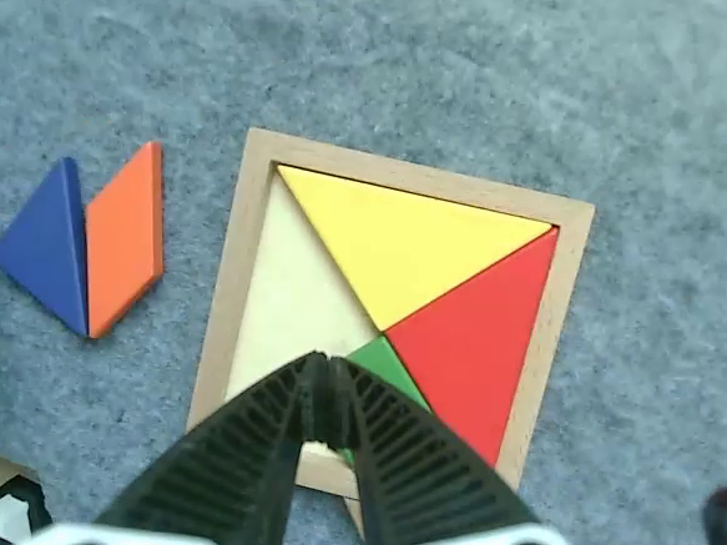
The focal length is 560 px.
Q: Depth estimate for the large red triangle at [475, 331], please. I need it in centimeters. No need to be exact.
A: About 19 cm.
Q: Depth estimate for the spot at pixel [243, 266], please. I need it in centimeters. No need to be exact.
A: About 20 cm.
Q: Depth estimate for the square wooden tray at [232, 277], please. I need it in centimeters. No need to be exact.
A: About 20 cm.
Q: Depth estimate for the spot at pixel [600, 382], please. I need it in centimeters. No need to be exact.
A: About 20 cm.
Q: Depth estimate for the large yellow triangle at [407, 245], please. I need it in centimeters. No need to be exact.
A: About 19 cm.
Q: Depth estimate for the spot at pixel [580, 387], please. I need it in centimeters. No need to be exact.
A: About 20 cm.
